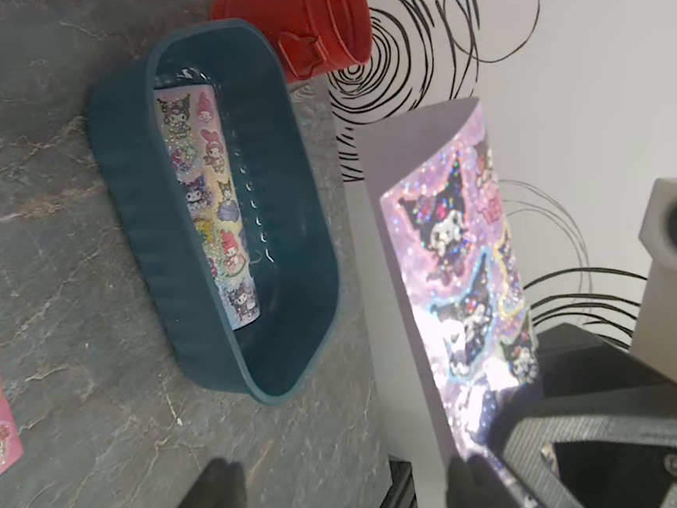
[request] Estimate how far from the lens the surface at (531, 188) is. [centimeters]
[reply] 63 centimeters
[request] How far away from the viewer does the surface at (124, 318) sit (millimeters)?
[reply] 343 millimeters
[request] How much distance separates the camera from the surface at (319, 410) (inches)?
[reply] 22 inches
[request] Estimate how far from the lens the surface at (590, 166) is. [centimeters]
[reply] 60 centimeters
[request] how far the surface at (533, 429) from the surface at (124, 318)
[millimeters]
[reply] 261 millimeters
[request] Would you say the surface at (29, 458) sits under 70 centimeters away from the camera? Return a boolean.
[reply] True
